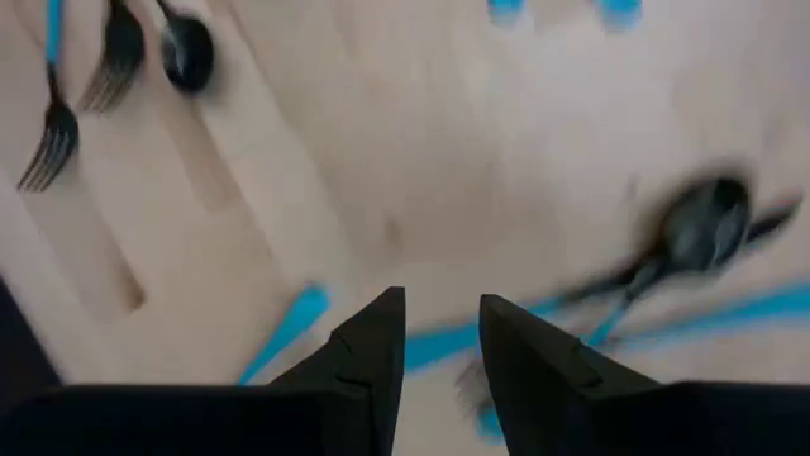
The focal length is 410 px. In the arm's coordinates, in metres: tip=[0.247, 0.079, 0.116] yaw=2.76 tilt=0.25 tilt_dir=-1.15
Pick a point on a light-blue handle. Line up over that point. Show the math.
Light-blue handle: at (57, 24)
Spot straight below the gripper: (467, 224)
Error right in the image ≈ -0.242 m
Error up in the image ≈ 0.114 m
Image right, in the arm's axes = (cos(yaw), sin(yaw)) = (cos(2.76), sin(2.76)) = (-0.928, 0.372)
Image up, in the arm's axes = (-sin(yaw), cos(yaw)) = (-0.372, -0.928)
Move = error right × image right + error up × image up = -0.242 × (-0.928, 0.372) + 0.114 × (-0.372, -0.928) = (0.182, -0.196) m
Target = tip + move = (0.247, 0.079) + (0.182, -0.196) = (0.429, -0.117) m
Length of the move = √(0.182² + (-0.196)²) = 0.267 m
Already lined up (within 0.02 m)? 0.267 ≥ 0.02, so no
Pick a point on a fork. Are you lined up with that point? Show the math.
Fork: at (124, 50)
Spot straight below the gripper: (467, 224)
Error right in the image ≈ -0.198 m
Error up in the image ≈ 0.098 m
Image right, in the arm's axes = (cos(yaw), sin(yaw)) = (cos(2.76), sin(2.76)) = (-0.928, 0.372)
Image up, in the arm's axes = (-sin(yaw), cos(yaw)) = (-0.372, -0.928)
Move = error right × image right + error up × image up = -0.198 × (-0.928, 0.372) + 0.098 × (-0.372, -0.928) = (0.147, -0.165) m
Target = tip + move = (0.247, 0.079) + (0.147, -0.165) = (0.394, -0.086) m
Length of the move = √(0.147² + (-0.165)²) = 0.221 m
Lined up (within 0.02 m)? 0.221 ≥ 0.02, so no
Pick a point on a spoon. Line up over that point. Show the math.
Spoon: at (186, 43)
Spot straight below the gripper: (467, 224)
Error right in the image ≈ -0.151 m
Error up in the image ≈ 0.097 m
Image right, in the arm's axes = (cos(yaw), sin(yaw)) = (cos(2.76), sin(2.76)) = (-0.928, 0.372)
Image up, in the arm's axes = (-sin(yaw), cos(yaw)) = (-0.372, -0.928)
Move = error right × image right + error up × image up = -0.151 × (-0.928, 0.372) + 0.097 × (-0.372, -0.928) = (0.104, -0.146) m
Target = tip + move = (0.247, 0.079) + (0.104, -0.146) = (0.351, -0.067) m
Length of the move = √(0.104² + (-0.146)²) = 0.179 m
Already lined up (within 0.02 m)? 0.179 ≥ 0.02, so no
